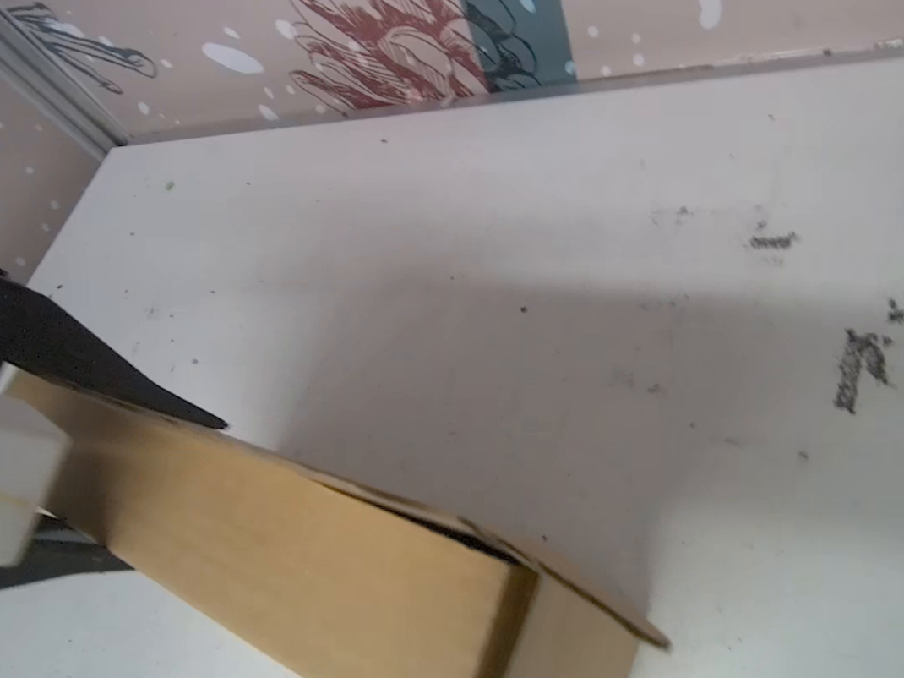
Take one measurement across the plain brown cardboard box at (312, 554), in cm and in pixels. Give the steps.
Actual span ≈ 5.5 cm
Endpoints: (257, 646), (355, 485)
Apparent span = sqrt((355 - 257)^2 + (646 - 485)^2) = 188 px
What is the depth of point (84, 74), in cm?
67.3
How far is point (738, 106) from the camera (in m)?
0.406
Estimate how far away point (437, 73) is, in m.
0.542
